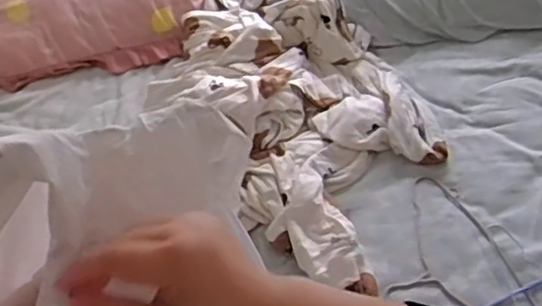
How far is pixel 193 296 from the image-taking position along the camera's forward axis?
0.38 meters

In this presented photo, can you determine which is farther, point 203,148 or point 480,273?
point 480,273

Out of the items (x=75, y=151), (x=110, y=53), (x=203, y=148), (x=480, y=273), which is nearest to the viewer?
(x=75, y=151)

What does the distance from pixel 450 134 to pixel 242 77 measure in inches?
18.33

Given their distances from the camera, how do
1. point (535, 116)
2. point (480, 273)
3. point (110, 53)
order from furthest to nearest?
point (110, 53) → point (535, 116) → point (480, 273)

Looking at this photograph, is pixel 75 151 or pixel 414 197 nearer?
pixel 75 151

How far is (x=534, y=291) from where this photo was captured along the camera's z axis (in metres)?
1.16

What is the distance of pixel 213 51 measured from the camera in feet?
4.91

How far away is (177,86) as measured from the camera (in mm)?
1387

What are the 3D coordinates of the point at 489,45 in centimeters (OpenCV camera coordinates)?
(54.8, -26.9, 167.7)

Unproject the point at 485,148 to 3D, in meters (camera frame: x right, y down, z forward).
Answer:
(0.454, -0.010, 1.424)

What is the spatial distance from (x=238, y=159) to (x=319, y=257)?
2.114 ft

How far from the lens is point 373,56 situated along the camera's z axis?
1.62 m

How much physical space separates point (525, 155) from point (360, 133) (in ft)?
1.14

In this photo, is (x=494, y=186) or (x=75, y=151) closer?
(x=75, y=151)

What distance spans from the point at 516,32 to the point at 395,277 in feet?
2.69

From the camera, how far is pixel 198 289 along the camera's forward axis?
38.2cm

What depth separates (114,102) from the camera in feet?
4.99

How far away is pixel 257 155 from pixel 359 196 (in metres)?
0.22

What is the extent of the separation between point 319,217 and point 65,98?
2.364 ft

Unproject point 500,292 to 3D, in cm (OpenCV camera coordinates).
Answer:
(39.2, 23.7, 114.9)

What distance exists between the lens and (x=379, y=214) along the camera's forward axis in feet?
4.28

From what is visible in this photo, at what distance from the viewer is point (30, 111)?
154.4cm
